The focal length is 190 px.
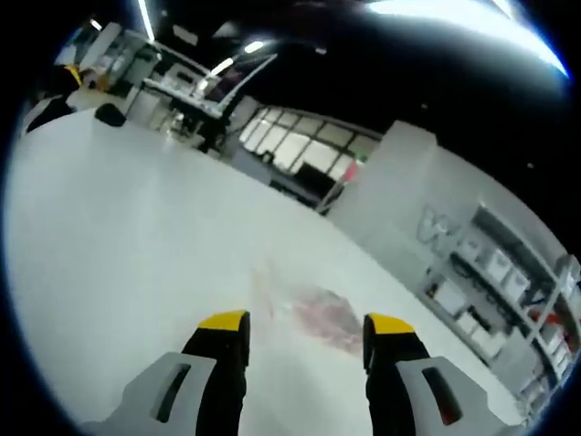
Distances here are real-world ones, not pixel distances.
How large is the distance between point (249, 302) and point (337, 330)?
0.340ft

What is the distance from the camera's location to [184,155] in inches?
16.74

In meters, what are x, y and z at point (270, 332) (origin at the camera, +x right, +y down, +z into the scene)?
(-0.017, 0.091, 0.136)

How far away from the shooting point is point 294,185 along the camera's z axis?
2.498 metres

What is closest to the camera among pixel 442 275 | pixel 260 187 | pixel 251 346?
pixel 251 346

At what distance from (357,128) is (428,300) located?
136.43 inches

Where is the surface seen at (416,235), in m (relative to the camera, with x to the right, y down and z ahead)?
(1.616, 0.212, 2.120)

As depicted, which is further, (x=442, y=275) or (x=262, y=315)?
(x=442, y=275)

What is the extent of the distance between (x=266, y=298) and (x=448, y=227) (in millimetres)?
2644

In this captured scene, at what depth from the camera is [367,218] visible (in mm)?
2528

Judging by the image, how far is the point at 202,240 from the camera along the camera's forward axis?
7.45 inches

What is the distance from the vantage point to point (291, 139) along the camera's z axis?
15.568ft

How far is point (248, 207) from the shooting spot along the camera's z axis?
1.306 feet

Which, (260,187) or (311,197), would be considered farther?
(311,197)

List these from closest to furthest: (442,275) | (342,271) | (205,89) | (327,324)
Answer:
1. (327,324)
2. (342,271)
3. (442,275)
4. (205,89)

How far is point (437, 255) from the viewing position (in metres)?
1.901

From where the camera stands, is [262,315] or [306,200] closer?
[262,315]

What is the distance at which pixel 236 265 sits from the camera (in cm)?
19.2

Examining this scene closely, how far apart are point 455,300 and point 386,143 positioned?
2358mm

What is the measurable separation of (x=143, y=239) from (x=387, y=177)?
2.841 metres

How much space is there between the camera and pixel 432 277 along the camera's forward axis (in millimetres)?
1789

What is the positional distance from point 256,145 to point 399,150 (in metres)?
4.139

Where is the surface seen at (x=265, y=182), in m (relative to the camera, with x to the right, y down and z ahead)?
(-0.294, -0.415, 2.224)
